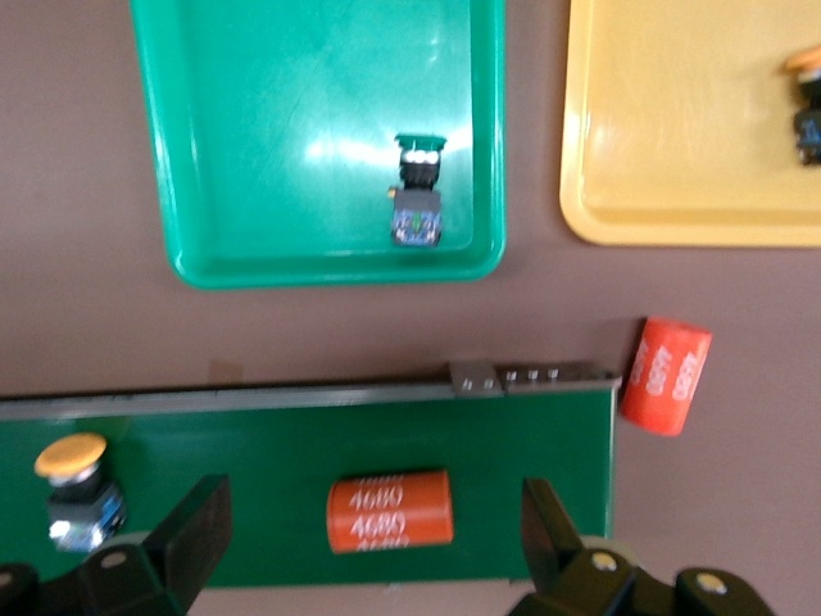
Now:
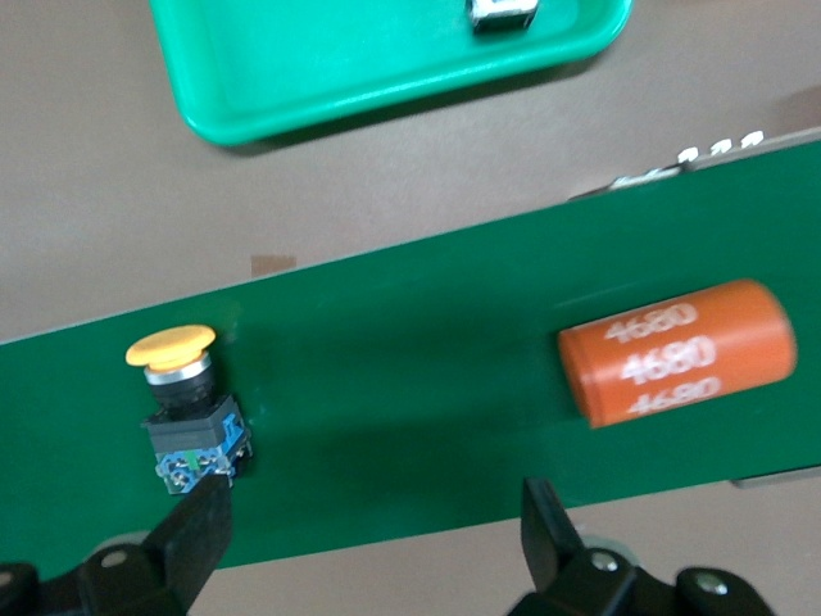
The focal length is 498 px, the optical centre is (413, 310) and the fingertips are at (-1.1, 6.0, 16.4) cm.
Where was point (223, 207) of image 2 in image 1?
[193, 321]
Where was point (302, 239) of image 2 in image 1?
[252, 354]
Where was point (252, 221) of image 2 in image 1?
[214, 335]
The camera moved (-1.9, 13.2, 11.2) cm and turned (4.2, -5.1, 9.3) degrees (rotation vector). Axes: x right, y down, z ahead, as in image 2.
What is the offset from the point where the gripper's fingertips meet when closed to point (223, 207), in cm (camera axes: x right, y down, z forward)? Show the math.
Match in image 1: (193, 321)
Lens distortion: small
Without the rotation = (193, 321) rotated by (-4.2, 5.1, -9.3) degrees = (250, 388)
Shift in y = 388 - 207 = 181 px
Pixels from centre = 388 - 310 = 78 px
Depth = (focal length * move down - pixels from centre * move ahead) / shift = (498 * 13.2 - 78 * 11.2) / 181 = (6573.6 - 873.6) / 181 = 5700 / 181 = 31.5 cm
Right of the camera = (x - centre x) * depth / focal length = (223 - 413) * 31.5 / 498 = -12.0 cm
Down from the camera = (y - centre y) * depth / focal length = (207 - 310) * 31.5 / 498 = -6.5 cm
From the fingertips = (right, down, depth) - fingertips = (-12.0, -6.5, 31.5) - (-1.1, 6.0, 16.4) = (-10.9, -12.5, 15.1) cm
Between the fingers? no
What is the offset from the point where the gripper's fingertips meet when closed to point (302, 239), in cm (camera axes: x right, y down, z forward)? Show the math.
Match in image 1: (252, 354)
Lens distortion: small
Without the rotation = (252, 354) rotated by (-4.2, 5.1, -9.3) degrees = (310, 411)
Shift in y = 411 - 239 = 172 px
Pixels from centre = 411 - 310 = 101 px
Depth = (focal length * move down - pixels from centre * move ahead) / shift = (498 * 13.2 - 101 * 11.2) / 172 = (6573.6 - 1131.2) / 172 = 5442.4 / 172 = 31.6 cm
Right of the camera = (x - centre x) * depth / focal length = (302 - 413) * 31.6 / 498 = -7.0 cm
Down from the camera = (y - centre y) * depth / focal length = (239 - 310) * 31.6 / 498 = -4.5 cm
From the fingertips = (right, down, depth) - fingertips = (-7.0, -4.5, 31.6) - (-1.1, 6.0, 16.4) = (-5.9, -10.5, 15.2) cm
Between the fingers? no
